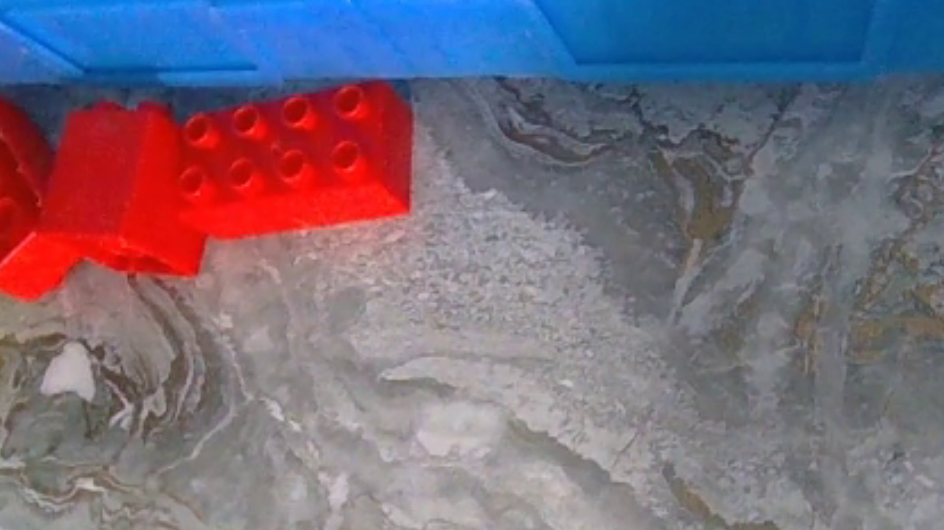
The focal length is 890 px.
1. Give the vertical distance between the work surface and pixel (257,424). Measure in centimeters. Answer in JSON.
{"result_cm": 0.0}
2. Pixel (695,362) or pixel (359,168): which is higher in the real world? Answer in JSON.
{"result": "pixel (359,168)"}
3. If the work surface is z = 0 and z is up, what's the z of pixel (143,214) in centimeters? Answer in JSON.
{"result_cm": 2.6}
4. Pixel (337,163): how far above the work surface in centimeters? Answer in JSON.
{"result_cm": 2.3}
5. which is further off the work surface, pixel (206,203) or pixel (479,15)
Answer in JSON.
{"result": "pixel (479,15)"}
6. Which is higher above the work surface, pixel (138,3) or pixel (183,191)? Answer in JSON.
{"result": "pixel (138,3)"}
